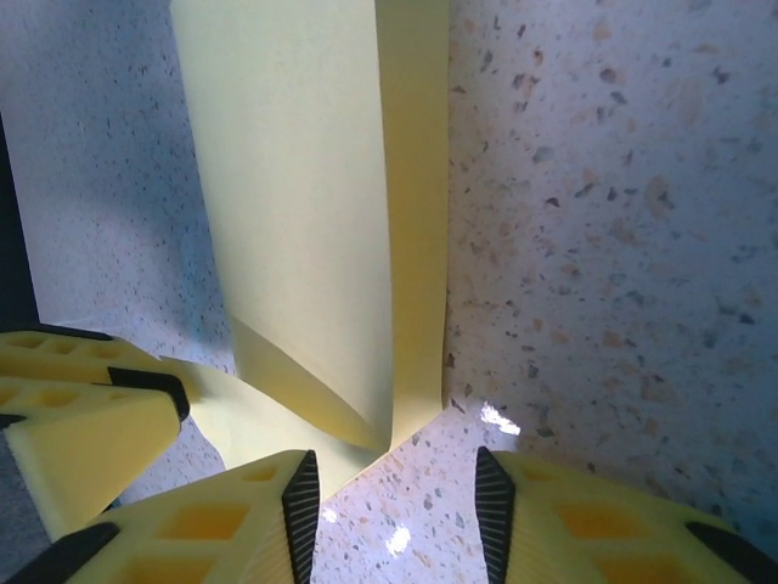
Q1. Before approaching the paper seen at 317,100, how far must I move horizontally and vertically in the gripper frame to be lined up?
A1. Left by 1.7 centimeters, up by 6.5 centimeters

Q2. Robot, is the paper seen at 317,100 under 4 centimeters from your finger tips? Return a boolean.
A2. False

